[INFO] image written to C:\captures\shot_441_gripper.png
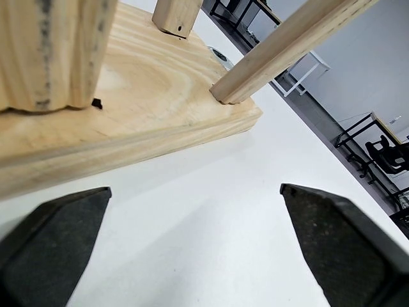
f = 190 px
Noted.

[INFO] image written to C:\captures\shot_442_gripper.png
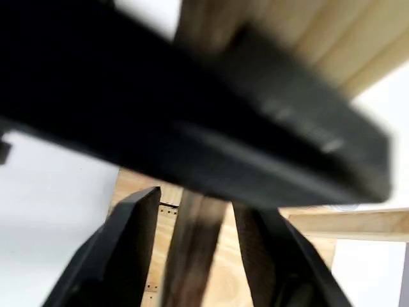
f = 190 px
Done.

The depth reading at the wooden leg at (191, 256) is 8 cm.
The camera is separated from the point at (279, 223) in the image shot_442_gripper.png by 7 cm.
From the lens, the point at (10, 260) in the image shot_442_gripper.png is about 16 cm away.
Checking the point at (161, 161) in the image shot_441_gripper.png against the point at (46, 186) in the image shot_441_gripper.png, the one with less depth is the point at (46, 186) in the image shot_441_gripper.png.
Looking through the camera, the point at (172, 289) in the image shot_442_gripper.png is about 8 cm away.
